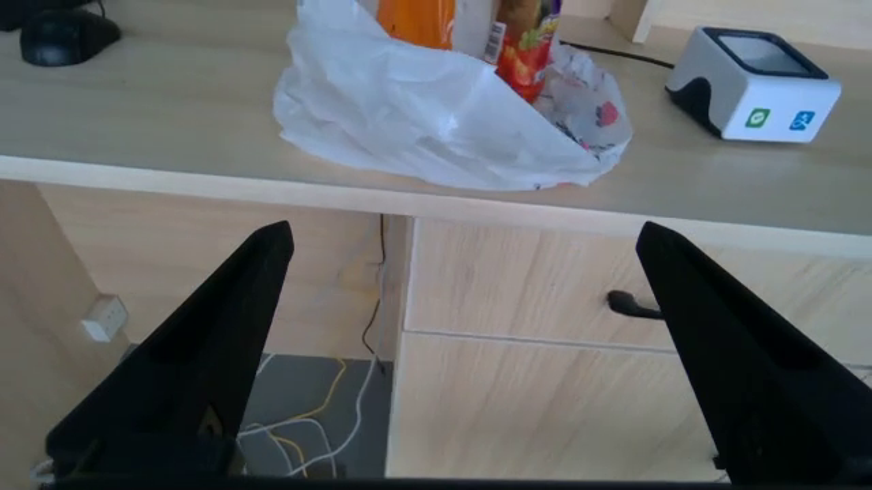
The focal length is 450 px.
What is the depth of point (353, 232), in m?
0.912
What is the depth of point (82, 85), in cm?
36.6
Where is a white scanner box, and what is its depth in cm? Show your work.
Location: (748, 83)
Edge pixels: (684, 47), (819, 130)
Size in the image = sqrt((819 - 684)^2 + (130 - 47)^2) = 158 px
Actual size: about 14.2 cm
Distance from the camera = focal length * actual size / size in the image = 450 * 14.2 / 158 = 40.4 cm
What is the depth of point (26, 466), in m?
0.922
